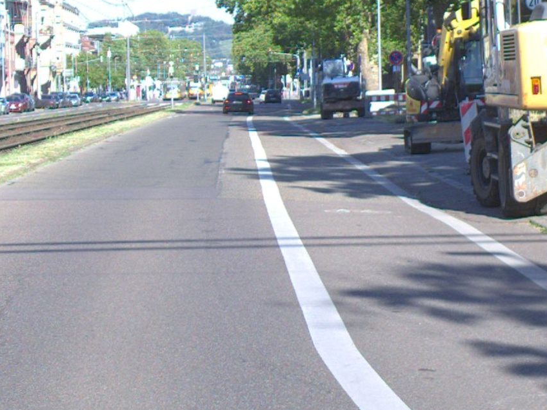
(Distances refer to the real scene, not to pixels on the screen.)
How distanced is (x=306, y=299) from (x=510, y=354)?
3.58m

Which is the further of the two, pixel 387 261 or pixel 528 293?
pixel 387 261

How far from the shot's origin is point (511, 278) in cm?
1910

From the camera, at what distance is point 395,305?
54.6 ft

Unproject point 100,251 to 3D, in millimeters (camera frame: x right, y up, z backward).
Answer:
(-1710, -457, -21815)

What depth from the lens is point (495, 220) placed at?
87.7 ft

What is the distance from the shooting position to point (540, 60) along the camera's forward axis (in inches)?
1010

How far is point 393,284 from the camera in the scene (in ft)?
60.2

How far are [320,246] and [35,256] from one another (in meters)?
3.07

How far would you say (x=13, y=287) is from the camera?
18005 millimetres

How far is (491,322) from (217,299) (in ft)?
8.06

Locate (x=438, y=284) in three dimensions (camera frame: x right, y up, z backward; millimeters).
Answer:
(1361, -654, -18393)

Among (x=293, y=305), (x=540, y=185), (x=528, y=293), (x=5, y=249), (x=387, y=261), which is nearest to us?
(x=293, y=305)

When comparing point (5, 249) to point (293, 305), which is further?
point (5, 249)

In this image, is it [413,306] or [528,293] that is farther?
[528,293]

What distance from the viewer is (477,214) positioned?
2884 centimetres

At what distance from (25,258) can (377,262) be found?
335cm

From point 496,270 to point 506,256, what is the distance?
1.60 m

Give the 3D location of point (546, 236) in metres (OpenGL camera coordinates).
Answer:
(3.02, -0.34, -24.64)

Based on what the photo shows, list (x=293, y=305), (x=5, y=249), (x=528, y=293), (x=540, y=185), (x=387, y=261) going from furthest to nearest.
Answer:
(x=540, y=185), (x=5, y=249), (x=387, y=261), (x=528, y=293), (x=293, y=305)

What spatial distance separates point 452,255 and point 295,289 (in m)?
4.02

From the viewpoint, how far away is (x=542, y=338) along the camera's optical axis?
47.5ft

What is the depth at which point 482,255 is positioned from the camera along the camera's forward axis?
21600 mm
